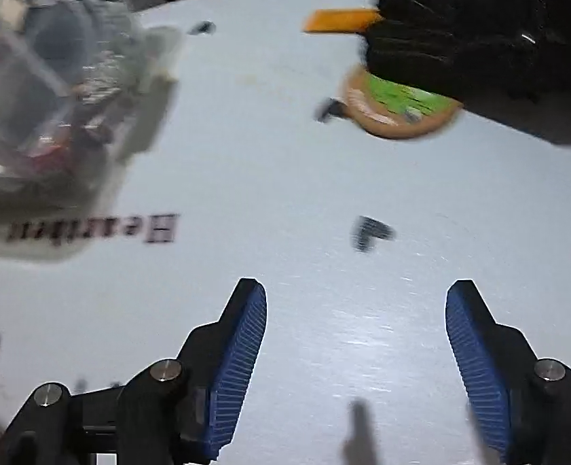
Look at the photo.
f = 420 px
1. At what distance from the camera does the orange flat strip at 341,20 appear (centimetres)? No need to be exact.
Close to 37 cm.
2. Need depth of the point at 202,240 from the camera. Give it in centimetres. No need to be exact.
Roughly 30 cm.
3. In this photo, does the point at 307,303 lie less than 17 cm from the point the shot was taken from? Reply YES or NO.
NO
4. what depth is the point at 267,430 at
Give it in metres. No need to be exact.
Maybe 0.23 m.
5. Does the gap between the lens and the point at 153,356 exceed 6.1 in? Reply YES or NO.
YES
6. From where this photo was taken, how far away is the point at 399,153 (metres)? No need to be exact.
The depth is 0.29 m.
